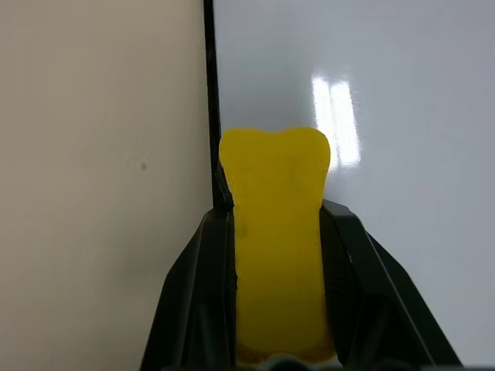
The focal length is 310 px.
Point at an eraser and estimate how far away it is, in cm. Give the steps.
Position in the image: (277, 233)
Endpoints: (274, 131), (279, 353)
Size in pixels = sqrt((279 - 274)^2 + (353 - 131)^2) = 222 px
True size ≈ 5.8 cm
Distance from the camera = focal length * true size / size in pixels = 310 * 5.8 / 222 = 8.1 cm
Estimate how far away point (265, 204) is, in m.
0.08
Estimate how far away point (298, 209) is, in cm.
8.4
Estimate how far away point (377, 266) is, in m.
0.06
